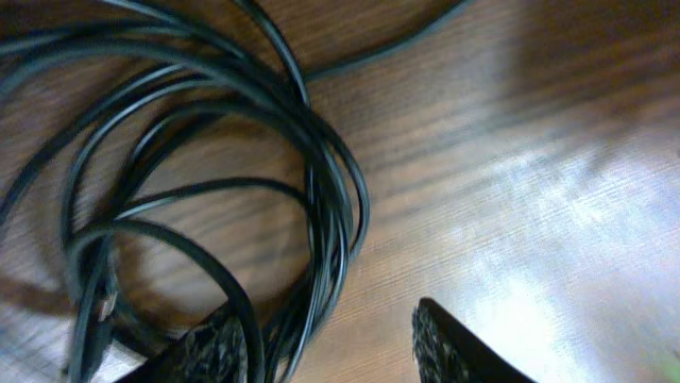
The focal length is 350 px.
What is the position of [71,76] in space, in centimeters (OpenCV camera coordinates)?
(-7.7, -3.3, 9.8)

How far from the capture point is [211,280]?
130 mm

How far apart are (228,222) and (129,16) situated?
0.07 m

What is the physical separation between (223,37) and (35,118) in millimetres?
60

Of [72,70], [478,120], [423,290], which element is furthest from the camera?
[423,290]

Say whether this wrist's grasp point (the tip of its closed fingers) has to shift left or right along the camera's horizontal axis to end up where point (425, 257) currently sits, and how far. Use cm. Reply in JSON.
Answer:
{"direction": "right", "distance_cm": 3.7}

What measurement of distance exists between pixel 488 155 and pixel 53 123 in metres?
0.15

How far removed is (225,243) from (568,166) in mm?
143

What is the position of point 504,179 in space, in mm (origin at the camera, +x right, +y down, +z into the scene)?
(66, -5, 140)

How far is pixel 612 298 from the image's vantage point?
7.12 inches

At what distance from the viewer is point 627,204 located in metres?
0.16

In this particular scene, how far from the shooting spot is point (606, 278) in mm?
174

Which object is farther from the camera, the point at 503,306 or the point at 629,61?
the point at 503,306

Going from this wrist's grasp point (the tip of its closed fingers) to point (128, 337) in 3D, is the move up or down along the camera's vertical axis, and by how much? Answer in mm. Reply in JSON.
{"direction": "down", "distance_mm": 21}

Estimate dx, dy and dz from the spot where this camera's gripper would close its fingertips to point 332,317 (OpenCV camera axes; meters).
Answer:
(-0.003, 0.020, 0.052)

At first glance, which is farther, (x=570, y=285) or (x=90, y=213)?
(x=570, y=285)

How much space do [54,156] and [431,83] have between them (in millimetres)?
123

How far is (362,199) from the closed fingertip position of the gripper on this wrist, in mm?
45

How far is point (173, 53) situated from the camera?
0.321ft

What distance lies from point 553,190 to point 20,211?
0.20 meters

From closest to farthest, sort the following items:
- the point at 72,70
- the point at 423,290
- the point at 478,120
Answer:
the point at 72,70 < the point at 478,120 < the point at 423,290

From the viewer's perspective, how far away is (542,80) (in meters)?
0.13

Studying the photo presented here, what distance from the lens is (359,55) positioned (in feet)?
0.37

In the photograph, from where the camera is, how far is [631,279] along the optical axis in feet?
0.58

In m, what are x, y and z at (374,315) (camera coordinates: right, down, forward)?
(0.015, 0.054, 0.152)

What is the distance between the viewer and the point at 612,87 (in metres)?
0.14

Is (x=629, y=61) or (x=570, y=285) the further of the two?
(x=570, y=285)
